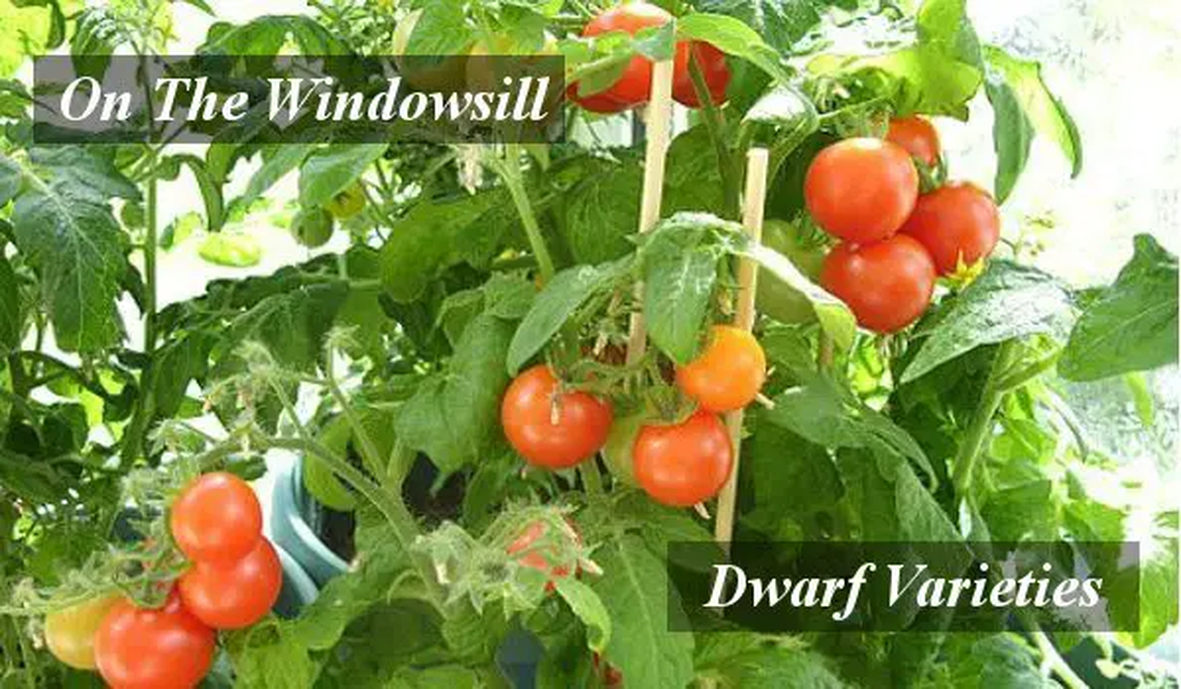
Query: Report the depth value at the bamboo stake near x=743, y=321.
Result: 62 centimeters.
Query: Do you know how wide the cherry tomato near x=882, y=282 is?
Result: 3 centimeters.
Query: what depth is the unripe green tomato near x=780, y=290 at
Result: 64 centimeters.
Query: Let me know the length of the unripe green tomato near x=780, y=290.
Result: 3 centimeters.
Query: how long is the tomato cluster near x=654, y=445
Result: 7 centimeters.
